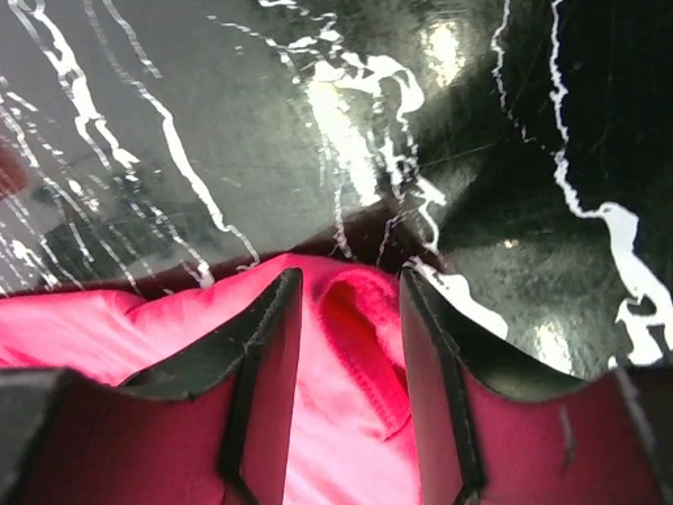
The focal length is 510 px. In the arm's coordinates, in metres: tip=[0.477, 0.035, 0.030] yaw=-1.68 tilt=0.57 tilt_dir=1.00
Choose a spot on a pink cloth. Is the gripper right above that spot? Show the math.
Pink cloth: pixel (352, 471)
Going straight down, the gripper lands at: (380, 241)
Offset right in the picture ≈ -0.008 m
Offset up in the picture ≈ -0.143 m
Picture right, in the arm's axes = (cos(yaw), sin(yaw)) = (cos(-1.68), sin(-1.68)) = (-0.109, -0.994)
Picture up, in the arm's axes = (-sin(yaw), cos(yaw)) = (0.994, -0.109)
Move = offset right × picture right + offset up × picture up = -0.008 × (-0.109, -0.994) + (-0.143) × (0.994, -0.109) = (-0.141, 0.024) m
Target = tip + move = (0.477, 0.035) + (-0.141, 0.024) = (0.336, 0.059) m
Length of the move = √((-0.141)² + 0.024²) = 0.143 m
Lined up (within 0.02 m)? 0.143 ≥ 0.02, so no
